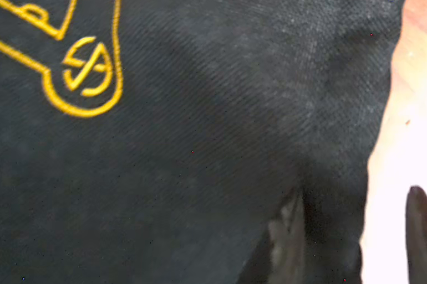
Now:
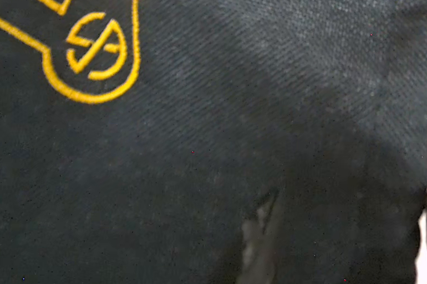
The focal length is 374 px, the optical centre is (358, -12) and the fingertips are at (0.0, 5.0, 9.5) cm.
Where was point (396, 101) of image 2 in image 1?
[332, 123]
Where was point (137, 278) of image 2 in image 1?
[127, 271]
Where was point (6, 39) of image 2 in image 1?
[9, 61]
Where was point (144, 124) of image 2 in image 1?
[129, 134]
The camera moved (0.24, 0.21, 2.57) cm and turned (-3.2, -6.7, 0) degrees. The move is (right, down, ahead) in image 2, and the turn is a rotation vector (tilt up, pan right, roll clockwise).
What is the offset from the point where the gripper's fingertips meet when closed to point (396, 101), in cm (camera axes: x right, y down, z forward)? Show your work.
In image 1: (332, 123)
Lens distortion: small, but non-square pixels can throw off triangulation
Estimated depth ≈ 10.3 cm
Right of the camera ≈ 1.1 cm
Down from the camera ≈ 2.9 cm
Offset = (right, down, depth) - fingertips = (1.1, 2.9, 10.3) - (0.0, 5.0, 9.5) = (1.1, -2.1, 0.8) cm
Between the fingers? no
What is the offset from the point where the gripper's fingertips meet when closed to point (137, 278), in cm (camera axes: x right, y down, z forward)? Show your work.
In image 1: (127, 271)
Lens distortion: small
Without the rotation = (127, 271) rotated by (3.2, 6.7, 0) degrees = (191, 224)
Parallax in x = 191 - 137 = 54 px
Pixels from centre = 191 - 358 = -167 px
Depth = (focal length · move right - pixels from centre · move ahead) / parallax = (374 · 0.24 - (-167) · 2.57) / 54 = (89.76 - (-429.19)) / 54 = 518.95 / 54 = 9.6 cm
Right of the camera ≈ -5.7 cm
Down from the camera ≈ 7.0 cm
Offset = (right, down, depth) - fingertips = (-5.7, 7.0, 9.6) - (0.0, 5.0, 9.5) = (-5.7, 2.0, 0.1) cm
Between the fingers? no
